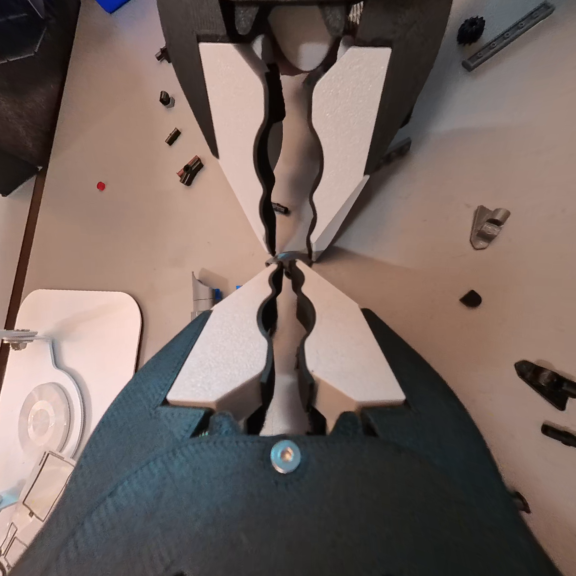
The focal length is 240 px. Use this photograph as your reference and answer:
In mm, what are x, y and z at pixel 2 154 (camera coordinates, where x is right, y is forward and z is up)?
(-304, 257, 141)

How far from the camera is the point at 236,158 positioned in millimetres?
113

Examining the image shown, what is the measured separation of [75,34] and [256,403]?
0.496 metres

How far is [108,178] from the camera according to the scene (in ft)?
0.798

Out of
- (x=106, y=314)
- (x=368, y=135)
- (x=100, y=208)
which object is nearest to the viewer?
(x=368, y=135)

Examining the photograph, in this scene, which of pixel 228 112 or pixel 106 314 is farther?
pixel 106 314

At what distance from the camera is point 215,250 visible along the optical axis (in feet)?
0.623

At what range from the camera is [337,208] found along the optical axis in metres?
0.119

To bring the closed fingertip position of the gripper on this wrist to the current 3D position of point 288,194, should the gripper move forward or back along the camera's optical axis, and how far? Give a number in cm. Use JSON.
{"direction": "forward", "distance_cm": 2.5}

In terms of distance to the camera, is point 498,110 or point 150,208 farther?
point 150,208

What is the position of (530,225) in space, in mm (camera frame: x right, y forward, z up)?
(129, 128, 33)

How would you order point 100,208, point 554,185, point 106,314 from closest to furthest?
point 554,185
point 106,314
point 100,208

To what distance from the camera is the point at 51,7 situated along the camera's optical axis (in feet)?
0.929

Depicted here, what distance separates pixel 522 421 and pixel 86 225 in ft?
1.194

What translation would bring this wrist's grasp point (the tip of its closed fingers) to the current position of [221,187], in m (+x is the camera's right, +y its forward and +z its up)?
(-0.054, 0.046, 0.067)

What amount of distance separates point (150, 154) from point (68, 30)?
249 mm

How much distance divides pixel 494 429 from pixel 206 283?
0.194m

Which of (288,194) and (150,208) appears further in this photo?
(150,208)

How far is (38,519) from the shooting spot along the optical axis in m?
0.193

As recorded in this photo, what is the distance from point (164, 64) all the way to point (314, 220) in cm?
25.6

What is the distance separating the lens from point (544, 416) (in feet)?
0.379

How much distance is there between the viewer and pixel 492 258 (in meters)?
0.131

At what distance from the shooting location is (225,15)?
3.26 inches

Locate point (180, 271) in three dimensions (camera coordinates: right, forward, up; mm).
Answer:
(-88, 198, 13)

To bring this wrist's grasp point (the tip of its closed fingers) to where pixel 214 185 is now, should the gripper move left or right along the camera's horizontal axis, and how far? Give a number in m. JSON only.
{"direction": "left", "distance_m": 0.061}

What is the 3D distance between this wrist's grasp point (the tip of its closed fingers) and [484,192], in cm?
11.9

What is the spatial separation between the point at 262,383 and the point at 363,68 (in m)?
0.107
